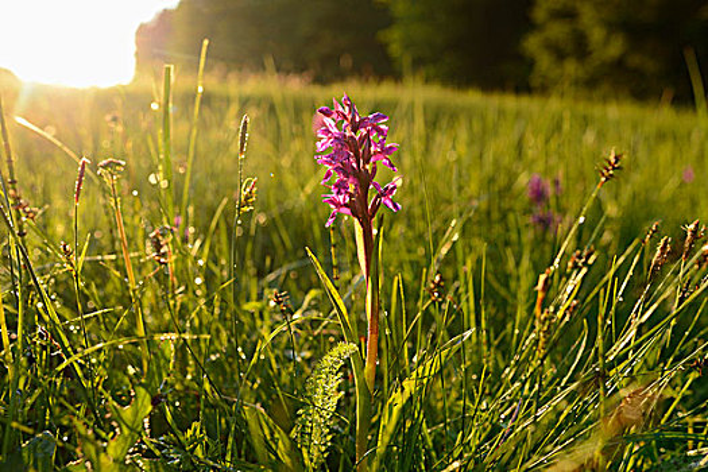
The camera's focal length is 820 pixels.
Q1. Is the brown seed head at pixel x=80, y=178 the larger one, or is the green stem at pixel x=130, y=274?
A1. green stem

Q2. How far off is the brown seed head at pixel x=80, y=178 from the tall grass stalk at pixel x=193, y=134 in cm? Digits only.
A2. 10.9

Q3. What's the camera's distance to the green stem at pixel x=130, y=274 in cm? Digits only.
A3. 44.4

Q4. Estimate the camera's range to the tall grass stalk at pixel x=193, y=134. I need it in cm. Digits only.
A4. 49.6

